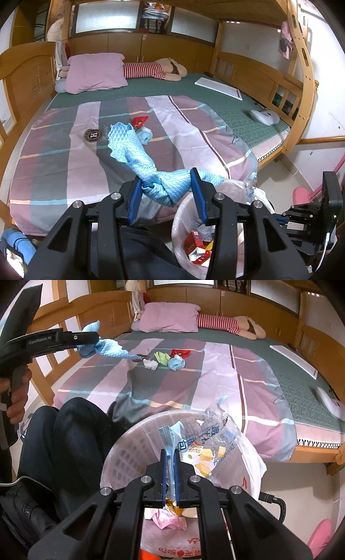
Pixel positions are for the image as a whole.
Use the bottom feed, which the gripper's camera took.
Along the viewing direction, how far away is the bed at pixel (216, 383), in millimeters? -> Around 417 millimeters
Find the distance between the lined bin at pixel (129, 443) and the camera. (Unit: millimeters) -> Around 281 millimeters
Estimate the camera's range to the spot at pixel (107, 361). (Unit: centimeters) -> Around 59.9 centimeters
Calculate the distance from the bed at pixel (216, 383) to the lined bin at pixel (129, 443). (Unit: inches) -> Around 12.9 inches
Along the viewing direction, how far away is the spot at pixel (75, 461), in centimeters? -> Around 18.3 centimeters
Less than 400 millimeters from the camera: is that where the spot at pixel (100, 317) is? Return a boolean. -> False
